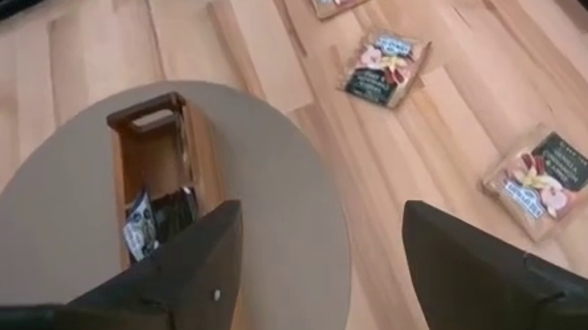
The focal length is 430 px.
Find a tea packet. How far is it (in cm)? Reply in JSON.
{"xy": [544, 182], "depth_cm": 32.5}
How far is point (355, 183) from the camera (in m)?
0.366
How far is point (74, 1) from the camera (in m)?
0.548
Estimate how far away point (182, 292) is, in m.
0.062
